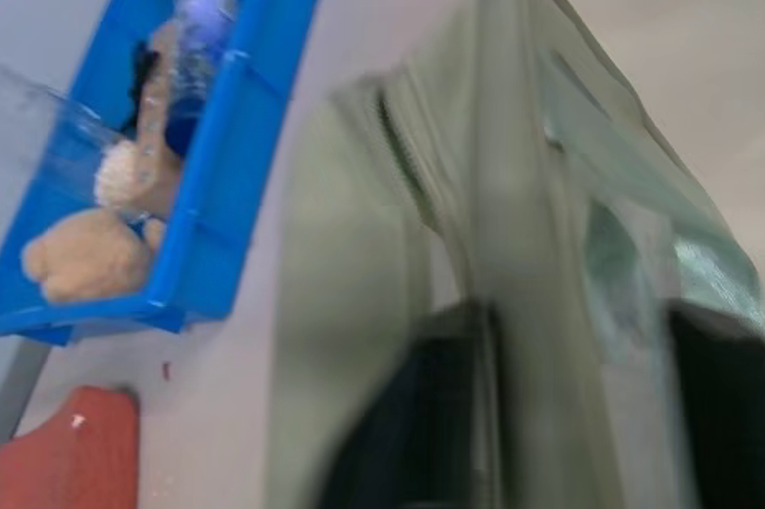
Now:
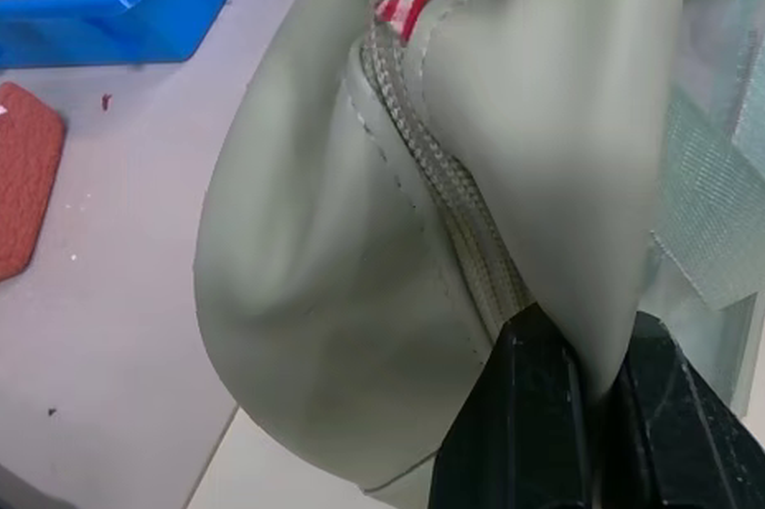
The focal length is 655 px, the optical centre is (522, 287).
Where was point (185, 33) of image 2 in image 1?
[219, 295]
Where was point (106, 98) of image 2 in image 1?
[166, 365]
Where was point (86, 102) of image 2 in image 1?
[150, 370]
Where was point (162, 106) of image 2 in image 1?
[215, 373]
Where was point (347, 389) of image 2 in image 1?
out of view
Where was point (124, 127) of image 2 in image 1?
[186, 399]
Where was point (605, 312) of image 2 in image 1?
moved
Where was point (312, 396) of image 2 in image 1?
out of view
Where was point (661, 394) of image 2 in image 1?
on the gripper
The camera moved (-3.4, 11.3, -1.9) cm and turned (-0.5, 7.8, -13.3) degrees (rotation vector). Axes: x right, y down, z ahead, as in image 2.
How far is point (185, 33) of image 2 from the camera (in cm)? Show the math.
Match in image 1: (219, 295)
Lens distortion: small
Corrected for the turn = (219, 295) rotated by (0.5, -7.8, 13.3) degrees = (111, 204)
Disparity in y = 204 - 33 = 171 px
Pixels from centre = 204 - 287 = -83 px
Depth = (focal length * move down - pixels from centre * move ahead) / disparity = (655 * 11.3 - (-83) * (-1.9)) / 171 = (7401.5 - 157.7) / 171 = 7243.8 / 171 = 42.4 cm
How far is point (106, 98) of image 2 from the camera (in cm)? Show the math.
Match in image 1: (166, 365)
Lens distortion: too large to triangulate
Depth: about 43.2 cm
